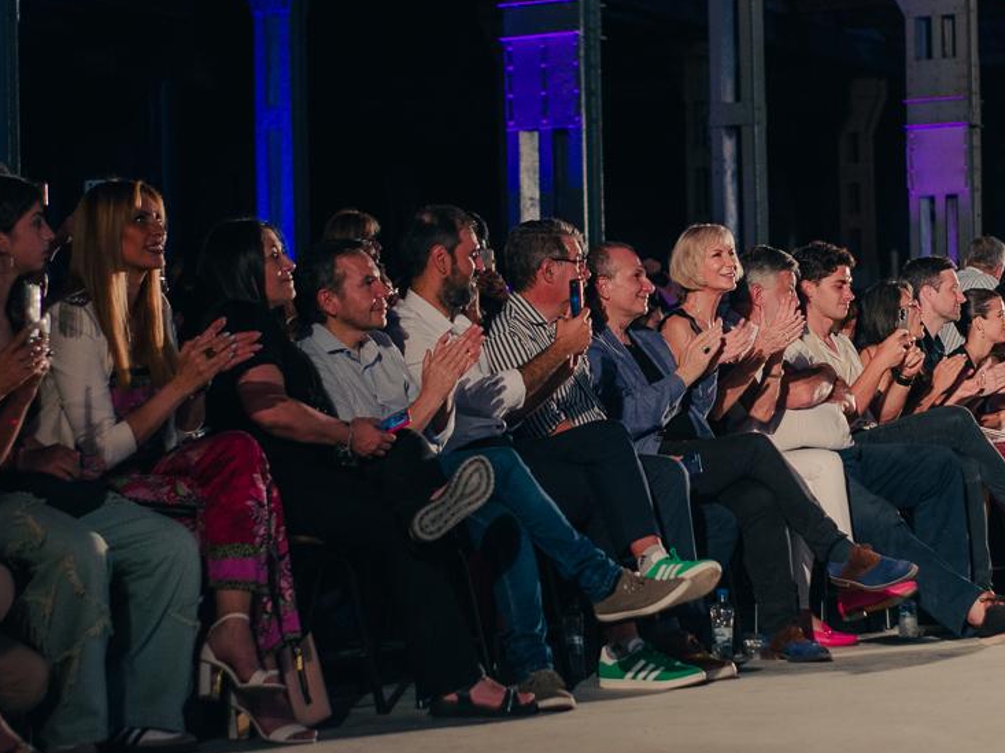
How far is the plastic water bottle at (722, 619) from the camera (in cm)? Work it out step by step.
Endpoints: (720, 586), (724, 659)
Actual span ≈ 23.6 cm
Span in the image = √((724 - 720)² + (659 - 586)²) = 73 px
Focal length ≈ 2170 px
Distance from the camera = focal length × actual span / span in the image = 2170 × 23.6 / 73 = 701.5 cm
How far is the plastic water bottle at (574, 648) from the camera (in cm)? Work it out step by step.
Endpoints: (570, 612), (583, 682)
Actual span ≈ 22.2 cm
Span in the image = √((583 - 570)² + (682 - 612)²) = 71 px
Distance from the camera = focal length × actual span / span in the image = 2170 × 22.2 / 71 = 678.5 cm
